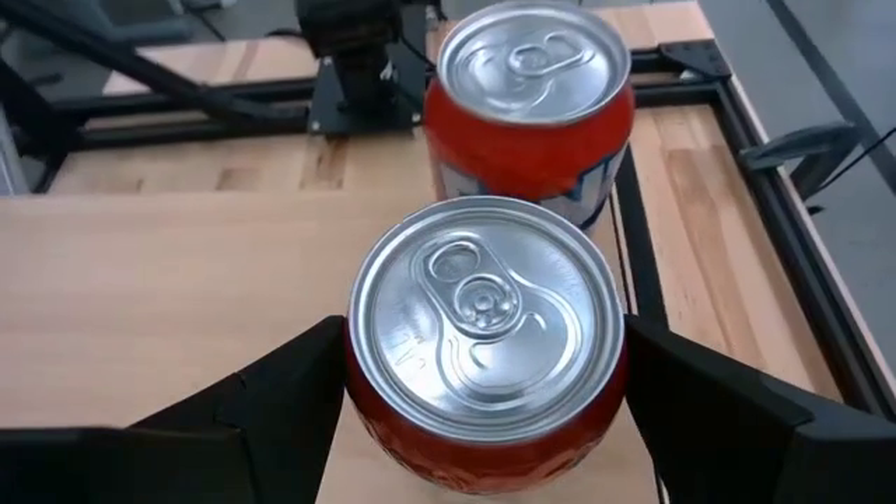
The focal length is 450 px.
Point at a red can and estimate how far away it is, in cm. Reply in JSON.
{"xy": [486, 359], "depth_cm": 8.7}
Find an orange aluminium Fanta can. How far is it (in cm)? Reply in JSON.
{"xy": [529, 95], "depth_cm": 12.5}
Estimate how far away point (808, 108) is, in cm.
154.6
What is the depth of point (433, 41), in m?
0.555
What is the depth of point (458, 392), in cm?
8.4
